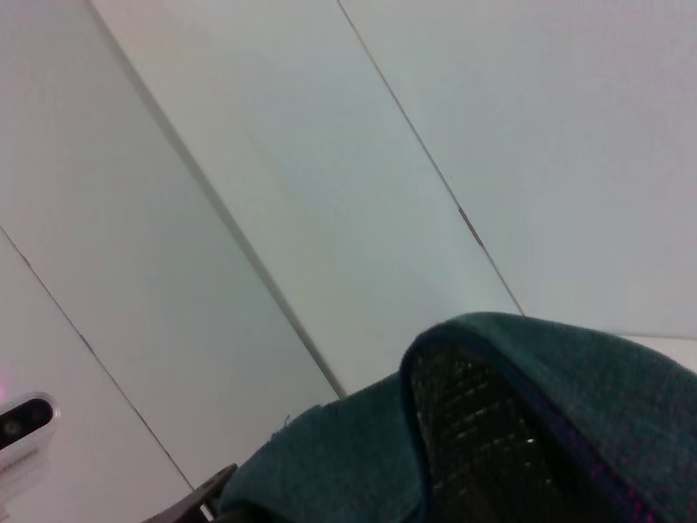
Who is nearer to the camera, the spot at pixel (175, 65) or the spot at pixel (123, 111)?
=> The spot at pixel (175, 65) is in front.
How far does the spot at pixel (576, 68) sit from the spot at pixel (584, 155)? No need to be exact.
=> It comes to 7 centimeters.
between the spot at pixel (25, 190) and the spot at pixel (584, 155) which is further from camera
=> the spot at pixel (25, 190)
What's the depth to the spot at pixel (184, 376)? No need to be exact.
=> It's 124 centimeters away.
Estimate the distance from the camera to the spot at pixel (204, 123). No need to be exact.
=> Its depth is about 103 centimeters.
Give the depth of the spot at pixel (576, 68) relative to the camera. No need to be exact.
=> The camera is 43 centimeters from the spot at pixel (576, 68).
